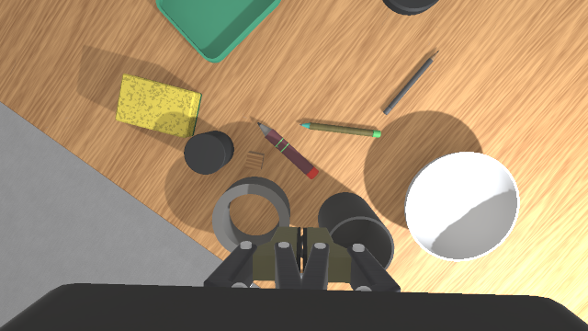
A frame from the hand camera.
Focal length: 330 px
**Work out whether the spot at pixel 424,251 or the sponge located at 158,106 is the more distant one.**
It would be the spot at pixel 424,251.

**Work out whether the cube located at 254,160 or the spot at pixel 0,215 is the more distant one.**
It would be the spot at pixel 0,215.

**Work out whether the mug located at 357,229 or the cylinder located at 209,152 is the more distant one.**
It would be the mug.

